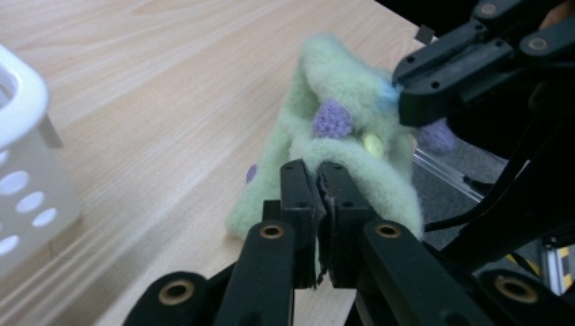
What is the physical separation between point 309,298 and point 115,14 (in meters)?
0.259

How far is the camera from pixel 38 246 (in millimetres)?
127

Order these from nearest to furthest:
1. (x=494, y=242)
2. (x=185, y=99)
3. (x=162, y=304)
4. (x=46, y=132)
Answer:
(x=162, y=304) → (x=46, y=132) → (x=185, y=99) → (x=494, y=242)

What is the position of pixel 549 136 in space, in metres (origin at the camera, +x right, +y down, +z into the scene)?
(0.276, -0.027, 0.304)

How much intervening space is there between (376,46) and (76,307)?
0.330 m

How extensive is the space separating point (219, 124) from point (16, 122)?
12.8 cm

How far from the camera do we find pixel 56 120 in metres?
0.169

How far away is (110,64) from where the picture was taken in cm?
20.5

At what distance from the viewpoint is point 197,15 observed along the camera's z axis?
26.7 centimetres

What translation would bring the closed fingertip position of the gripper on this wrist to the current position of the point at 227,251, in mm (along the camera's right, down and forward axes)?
(-41, 40, 40)

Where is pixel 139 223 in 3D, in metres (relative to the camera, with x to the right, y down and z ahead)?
(-0.075, 0.031, 0.148)

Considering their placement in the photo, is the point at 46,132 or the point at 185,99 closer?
the point at 46,132

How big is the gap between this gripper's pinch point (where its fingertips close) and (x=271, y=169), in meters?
0.043

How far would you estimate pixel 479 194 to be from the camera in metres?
1.085

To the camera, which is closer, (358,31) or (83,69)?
(83,69)

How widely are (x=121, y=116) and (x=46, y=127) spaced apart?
96 millimetres

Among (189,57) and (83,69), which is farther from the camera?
(189,57)

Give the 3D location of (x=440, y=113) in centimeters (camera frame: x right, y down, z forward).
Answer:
(5.5, -1.7, 10.4)

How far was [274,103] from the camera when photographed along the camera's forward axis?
0.227 m

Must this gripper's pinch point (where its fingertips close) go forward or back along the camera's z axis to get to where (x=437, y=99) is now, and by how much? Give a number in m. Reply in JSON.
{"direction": "back", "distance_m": 0.018}

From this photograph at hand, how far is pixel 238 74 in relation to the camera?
23.5cm

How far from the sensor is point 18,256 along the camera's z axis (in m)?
0.119

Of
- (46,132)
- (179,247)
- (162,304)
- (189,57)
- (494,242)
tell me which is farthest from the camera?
(494,242)

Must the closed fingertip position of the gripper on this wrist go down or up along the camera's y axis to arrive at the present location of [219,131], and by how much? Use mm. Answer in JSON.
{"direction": "up", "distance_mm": 28}

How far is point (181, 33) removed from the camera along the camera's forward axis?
0.246m

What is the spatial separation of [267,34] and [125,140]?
0.558 feet
